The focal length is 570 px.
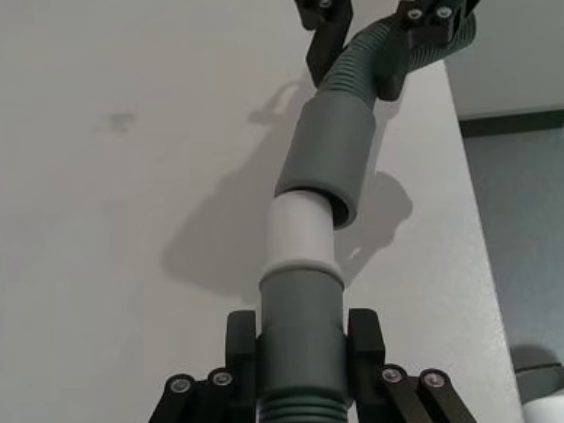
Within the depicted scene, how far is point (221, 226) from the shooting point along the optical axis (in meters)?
0.320

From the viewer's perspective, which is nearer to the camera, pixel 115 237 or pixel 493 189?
pixel 115 237

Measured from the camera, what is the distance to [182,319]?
278 millimetres

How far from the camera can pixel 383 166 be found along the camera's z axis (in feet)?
1.174

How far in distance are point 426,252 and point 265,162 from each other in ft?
0.379

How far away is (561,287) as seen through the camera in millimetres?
1122

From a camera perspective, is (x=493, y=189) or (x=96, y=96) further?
(x=493, y=189)

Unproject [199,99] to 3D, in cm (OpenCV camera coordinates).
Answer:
(-5.6, -7.6, 40.1)

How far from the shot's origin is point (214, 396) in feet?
0.474

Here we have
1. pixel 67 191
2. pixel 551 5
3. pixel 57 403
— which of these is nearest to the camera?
pixel 57 403

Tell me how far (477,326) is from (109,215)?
206 millimetres

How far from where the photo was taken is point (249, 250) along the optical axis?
1.011 ft

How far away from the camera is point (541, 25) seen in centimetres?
118.6

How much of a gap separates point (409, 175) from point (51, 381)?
0.228m

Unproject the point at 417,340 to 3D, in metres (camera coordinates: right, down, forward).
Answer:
(0.065, 0.062, 0.269)

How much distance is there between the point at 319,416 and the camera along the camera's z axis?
145 millimetres

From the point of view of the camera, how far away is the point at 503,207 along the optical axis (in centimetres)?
127.4

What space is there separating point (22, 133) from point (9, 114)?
25mm

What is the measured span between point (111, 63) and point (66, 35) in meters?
0.058

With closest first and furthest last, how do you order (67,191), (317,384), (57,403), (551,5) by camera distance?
(317,384) → (57,403) → (67,191) → (551,5)

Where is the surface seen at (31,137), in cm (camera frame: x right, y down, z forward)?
(-16.2, -4.8, 37.4)

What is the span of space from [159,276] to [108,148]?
11.1 cm
